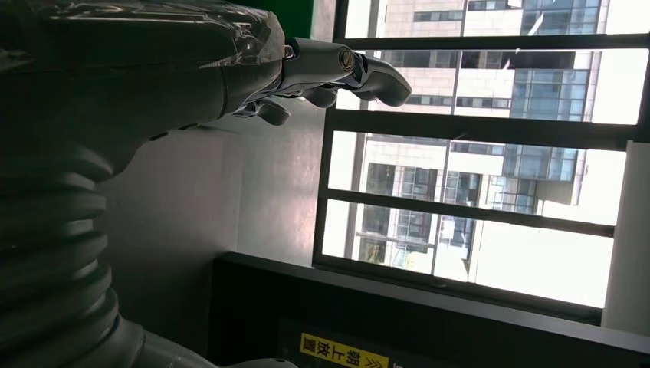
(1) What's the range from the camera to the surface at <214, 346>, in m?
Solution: 0.359 m
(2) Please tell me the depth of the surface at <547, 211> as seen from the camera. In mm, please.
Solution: 1855 mm
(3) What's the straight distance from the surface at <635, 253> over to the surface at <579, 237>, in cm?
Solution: 24.6 cm
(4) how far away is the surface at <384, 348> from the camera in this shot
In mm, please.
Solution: 298 mm
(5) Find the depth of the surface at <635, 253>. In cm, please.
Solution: 155.4 cm
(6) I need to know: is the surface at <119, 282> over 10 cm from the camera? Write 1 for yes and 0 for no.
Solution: 1
